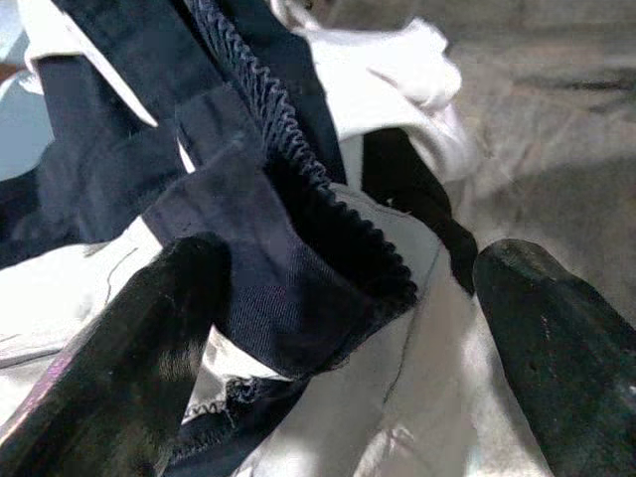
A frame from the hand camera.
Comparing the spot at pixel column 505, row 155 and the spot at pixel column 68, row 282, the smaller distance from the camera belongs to the spot at pixel column 68, row 282.
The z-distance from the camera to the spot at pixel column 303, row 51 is 0.18m.
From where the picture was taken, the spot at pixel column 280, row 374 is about 0.09m away.
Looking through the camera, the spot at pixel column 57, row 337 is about 0.11m away.
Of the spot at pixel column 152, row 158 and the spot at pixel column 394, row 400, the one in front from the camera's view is the spot at pixel column 394, row 400.
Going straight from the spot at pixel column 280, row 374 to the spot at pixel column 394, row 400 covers 0.06m.
